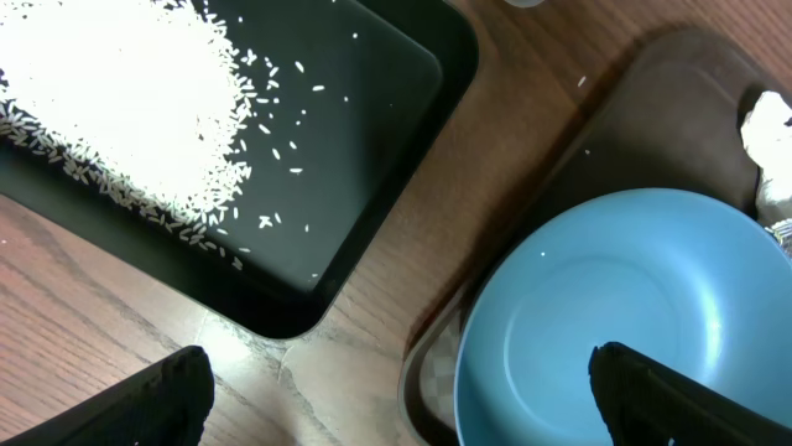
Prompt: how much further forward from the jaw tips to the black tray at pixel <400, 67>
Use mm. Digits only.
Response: 173

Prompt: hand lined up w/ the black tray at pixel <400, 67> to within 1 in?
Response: no

